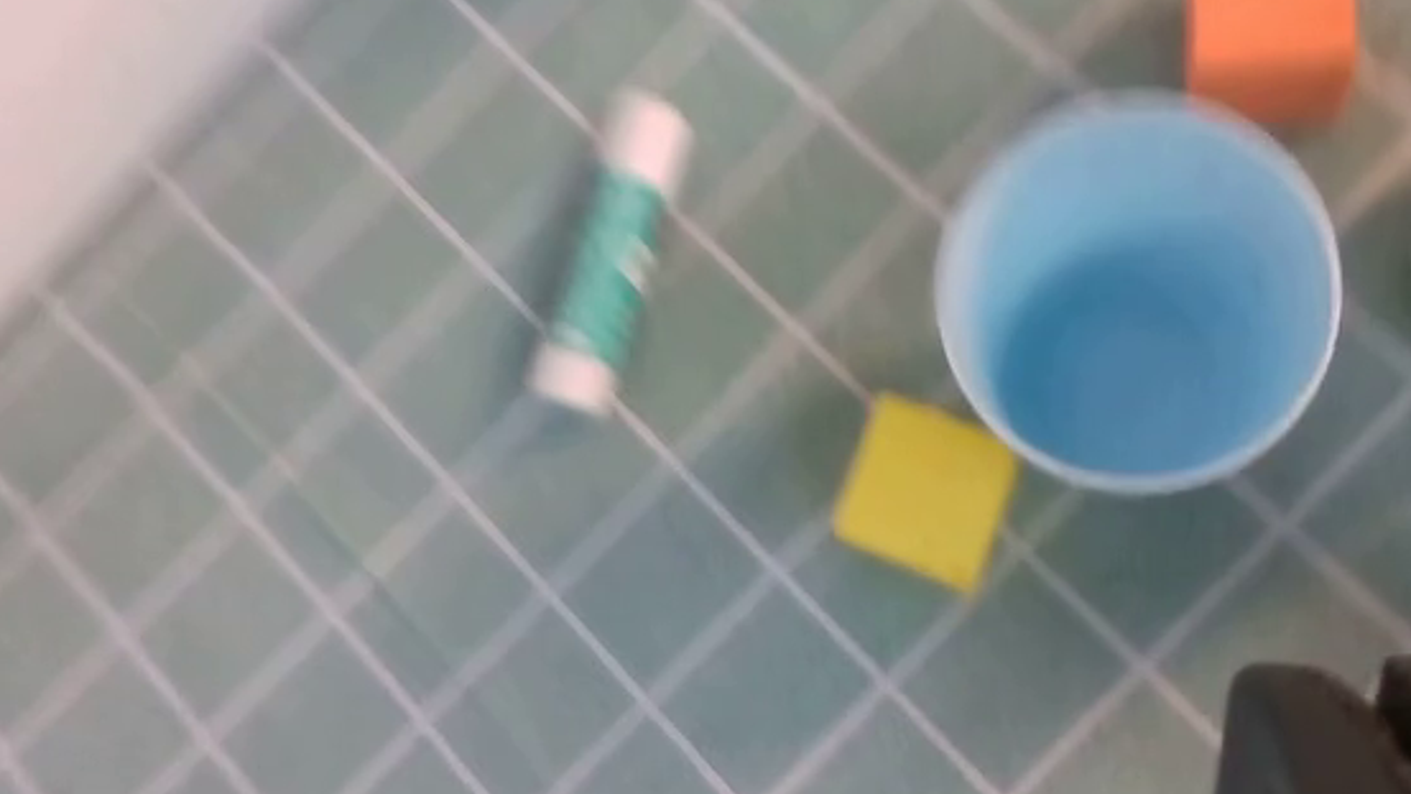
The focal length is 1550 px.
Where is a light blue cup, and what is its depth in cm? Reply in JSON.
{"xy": [1141, 279], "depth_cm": 40.5}
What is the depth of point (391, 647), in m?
0.431
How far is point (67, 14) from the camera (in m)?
0.416
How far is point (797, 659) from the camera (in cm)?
40.8
